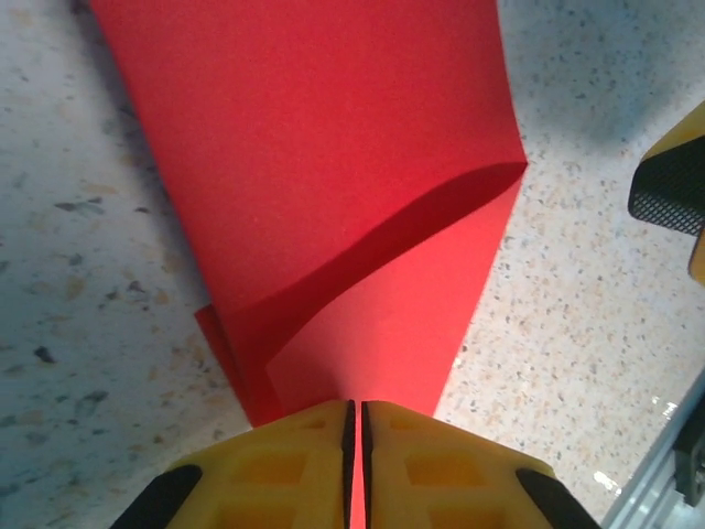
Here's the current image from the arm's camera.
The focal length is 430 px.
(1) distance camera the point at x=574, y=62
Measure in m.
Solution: 0.143 m
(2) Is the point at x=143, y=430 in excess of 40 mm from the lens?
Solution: yes
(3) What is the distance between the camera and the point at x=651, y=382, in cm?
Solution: 23.7 cm
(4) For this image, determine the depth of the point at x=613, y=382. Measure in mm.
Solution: 207 mm
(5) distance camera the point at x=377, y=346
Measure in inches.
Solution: 4.4 in
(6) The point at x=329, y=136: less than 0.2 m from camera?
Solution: yes
